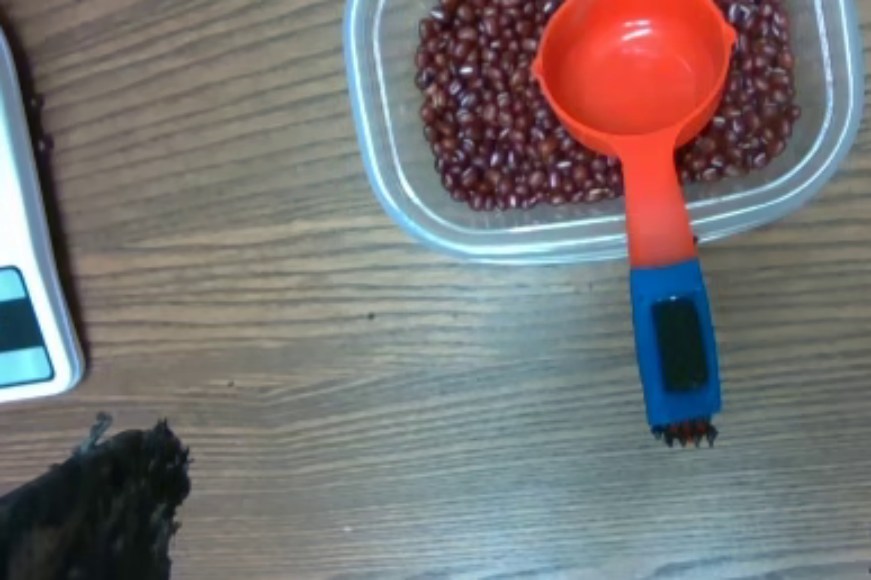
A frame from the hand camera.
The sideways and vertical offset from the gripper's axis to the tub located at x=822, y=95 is 3.4 inches to the right and 0.3 inches up.
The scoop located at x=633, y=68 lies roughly 7.6 inches from the fingertips.
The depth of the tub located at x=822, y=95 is 9.0 inches.
